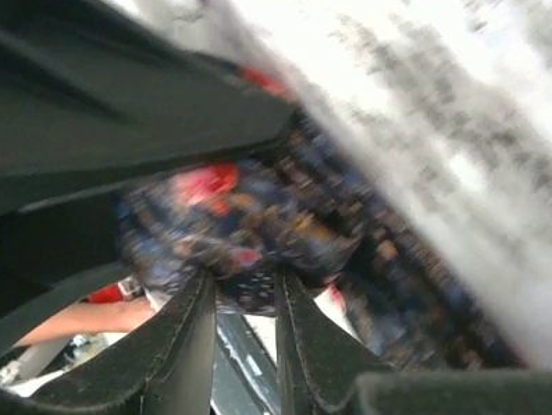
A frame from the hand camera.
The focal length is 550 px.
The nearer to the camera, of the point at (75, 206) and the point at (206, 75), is the point at (206, 75).
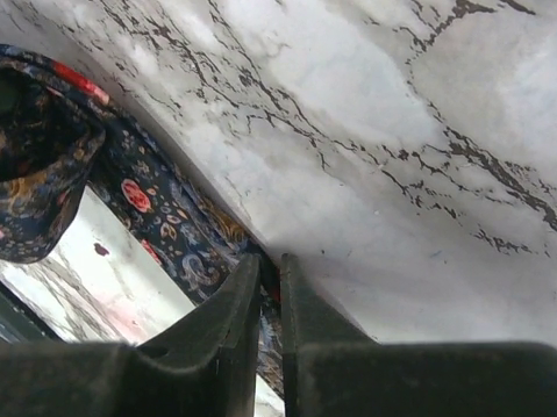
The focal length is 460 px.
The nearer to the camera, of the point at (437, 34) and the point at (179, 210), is the point at (437, 34).
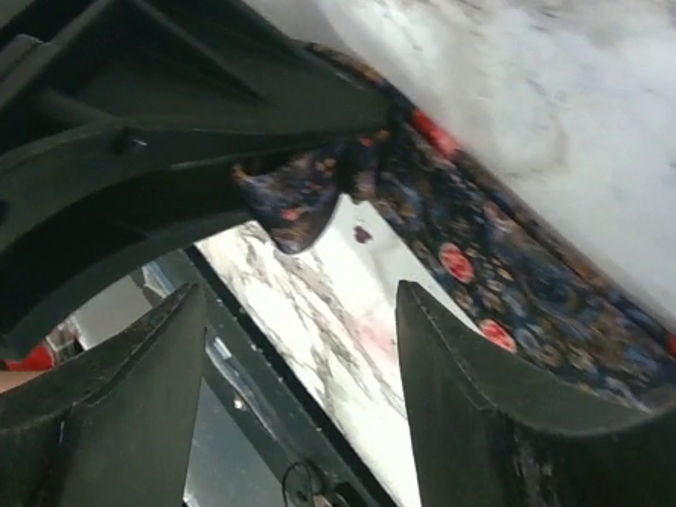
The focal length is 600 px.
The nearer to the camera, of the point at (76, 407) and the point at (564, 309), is the point at (76, 407).
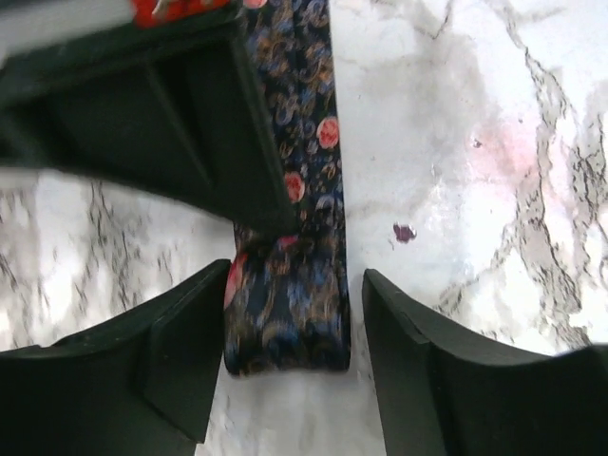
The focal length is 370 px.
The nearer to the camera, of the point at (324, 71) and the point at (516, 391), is the point at (516, 391).
